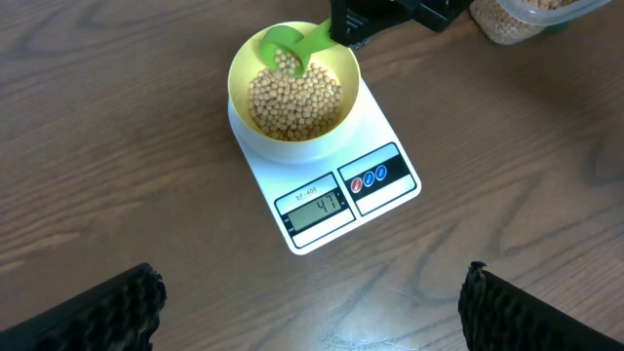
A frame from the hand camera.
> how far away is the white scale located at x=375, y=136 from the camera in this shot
Seen from the camera, the white scale located at x=375, y=136 lies at a depth of 33.5 centimetres.
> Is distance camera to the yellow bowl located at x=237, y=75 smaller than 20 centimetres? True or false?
false
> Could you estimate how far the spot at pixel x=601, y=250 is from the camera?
In camera coordinates, the spot at pixel x=601, y=250 has a depth of 32.8 centimetres.
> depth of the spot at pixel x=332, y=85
As far as I can tell, the spot at pixel x=332, y=85 is 32.3 centimetres from the camera.
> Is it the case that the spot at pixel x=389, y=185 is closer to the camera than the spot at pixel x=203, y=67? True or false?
true
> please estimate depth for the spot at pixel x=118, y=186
The depth at the spot at pixel x=118, y=186 is 34.6 centimetres.
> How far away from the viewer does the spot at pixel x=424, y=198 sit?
The depth of the spot at pixel x=424, y=198 is 34.2 centimetres.
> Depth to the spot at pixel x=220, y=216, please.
The estimated depth of the spot at pixel x=220, y=216 from the camera is 33.8 centimetres.
